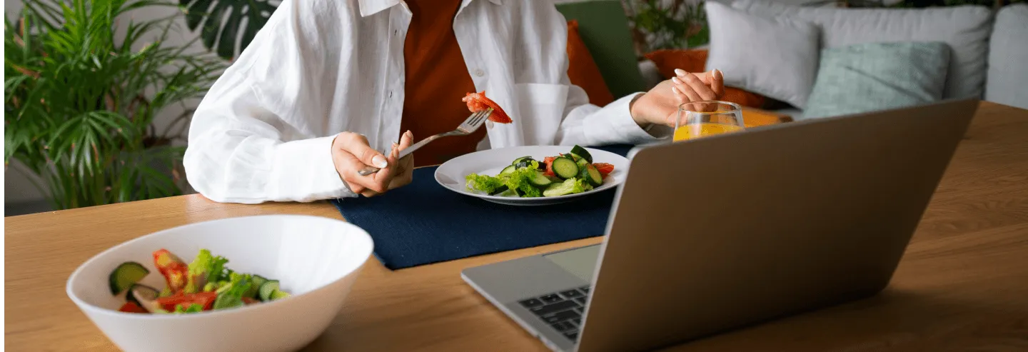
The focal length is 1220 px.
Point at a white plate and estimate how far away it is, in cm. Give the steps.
Pixel: (508, 156)
Edges: (436, 172), (627, 168)
Apparent size = √((627 − 436)² + (172 − 168)²) = 191 px
Real size ≈ 27.3 cm
Distance = focal length × real size / apparent size = 1220 × 27.3 / 191 = 174.4 cm
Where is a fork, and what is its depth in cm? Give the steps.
Pixel: (457, 132)
Edges: (358, 173), (492, 113)
Apparent size = √((492 − 358)² + (173 − 113)²) = 147 px
Real size ≈ 20.0 cm
Distance = focal length × real size / apparent size = 1220 × 20.0 / 147 = 166.0 cm
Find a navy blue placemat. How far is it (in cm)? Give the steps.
Pixel: (466, 221)
Edges: (347, 219), (607, 215)
Apparent size = √((607 − 347)² + (219 − 215)²) = 260 px
Real size ≈ 32.1 cm
Distance = focal length × real size / apparent size = 1220 × 32.1 / 260 = 150.6 cm
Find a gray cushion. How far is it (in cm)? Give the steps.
Pixel: (878, 77)
Edges: (810, 93), (948, 63)
Apparent size = √((948 − 810)² + (93 − 63)²) = 141 px
Real size ≈ 40.5 cm
Distance = focal length × real size / apparent size = 1220 × 40.5 / 141 = 350.4 cm
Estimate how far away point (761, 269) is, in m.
1.149
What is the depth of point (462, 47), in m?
2.121
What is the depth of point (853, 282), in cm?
122.7
